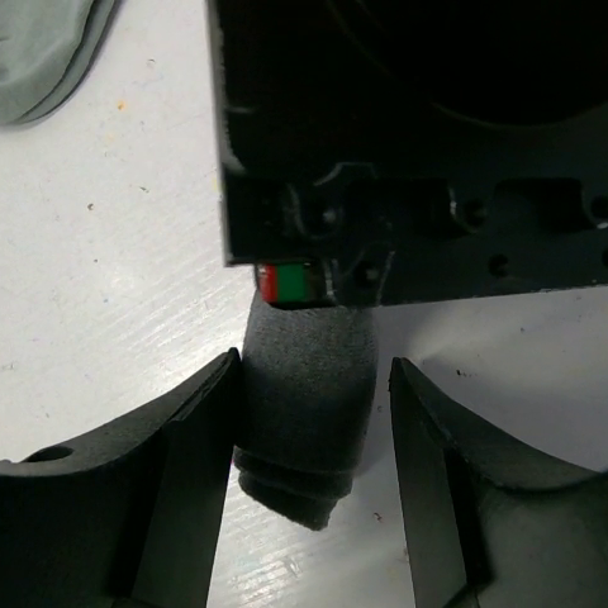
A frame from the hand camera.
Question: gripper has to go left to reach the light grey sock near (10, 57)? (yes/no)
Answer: yes

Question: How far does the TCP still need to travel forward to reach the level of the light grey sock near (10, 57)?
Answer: around 13.0 cm

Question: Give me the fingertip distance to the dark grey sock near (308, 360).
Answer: around 1.3 cm

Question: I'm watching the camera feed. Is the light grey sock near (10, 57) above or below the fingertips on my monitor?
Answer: above

